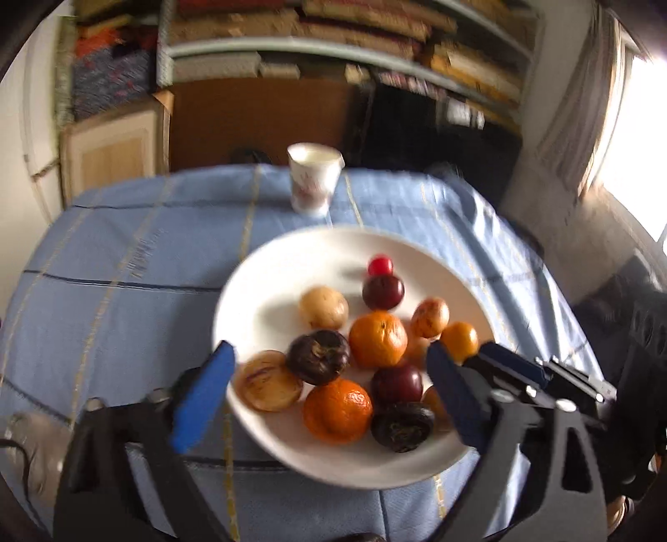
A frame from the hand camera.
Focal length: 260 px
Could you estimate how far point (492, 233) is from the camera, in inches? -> 16.3
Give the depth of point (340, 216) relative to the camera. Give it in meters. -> 0.372
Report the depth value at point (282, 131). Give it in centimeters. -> 97.9
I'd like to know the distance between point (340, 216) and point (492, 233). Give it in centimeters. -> 29.7
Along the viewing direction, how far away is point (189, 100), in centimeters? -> 78.0
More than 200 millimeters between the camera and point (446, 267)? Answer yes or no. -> yes
